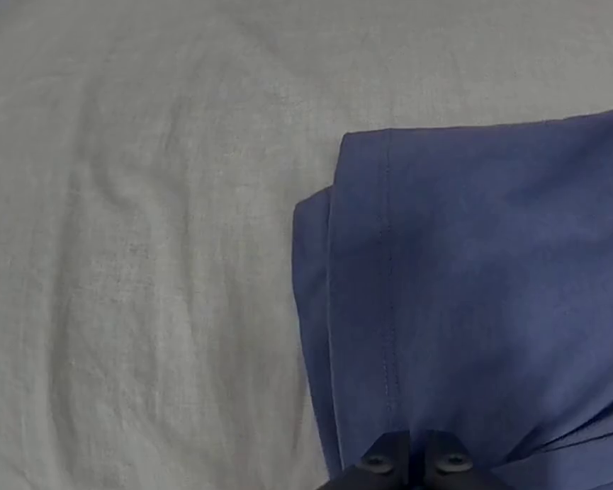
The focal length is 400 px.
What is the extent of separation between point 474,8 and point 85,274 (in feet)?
0.852

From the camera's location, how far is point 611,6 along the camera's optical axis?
0.647ft

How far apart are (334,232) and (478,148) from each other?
0.194 feet

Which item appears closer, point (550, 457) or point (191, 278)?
point (550, 457)

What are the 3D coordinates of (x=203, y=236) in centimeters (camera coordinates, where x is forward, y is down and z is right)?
(16.2, -0.3, -4.2)

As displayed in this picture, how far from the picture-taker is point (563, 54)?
0.580ft

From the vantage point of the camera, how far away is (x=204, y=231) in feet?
0.535

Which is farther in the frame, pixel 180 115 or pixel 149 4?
pixel 149 4

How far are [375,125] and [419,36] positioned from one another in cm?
7.7

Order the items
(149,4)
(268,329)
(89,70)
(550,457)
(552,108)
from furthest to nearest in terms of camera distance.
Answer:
(149,4)
(89,70)
(552,108)
(268,329)
(550,457)

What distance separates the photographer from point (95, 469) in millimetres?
126

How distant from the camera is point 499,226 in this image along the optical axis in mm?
116

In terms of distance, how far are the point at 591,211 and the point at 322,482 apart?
0.409ft

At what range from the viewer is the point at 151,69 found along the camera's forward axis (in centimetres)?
23.6

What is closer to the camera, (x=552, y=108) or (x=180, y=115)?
(x=552, y=108)

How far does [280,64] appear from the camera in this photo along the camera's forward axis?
208 mm

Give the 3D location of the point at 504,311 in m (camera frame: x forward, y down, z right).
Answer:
(0.107, 0.020, 0.058)

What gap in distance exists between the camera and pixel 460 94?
0.173 meters

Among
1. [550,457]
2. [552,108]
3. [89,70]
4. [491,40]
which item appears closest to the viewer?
[550,457]

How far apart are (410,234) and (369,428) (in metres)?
0.062

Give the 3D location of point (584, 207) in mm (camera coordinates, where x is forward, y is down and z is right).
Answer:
(110, -14, 90)

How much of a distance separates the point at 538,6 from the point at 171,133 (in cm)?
23.8

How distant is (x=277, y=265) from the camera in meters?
0.148
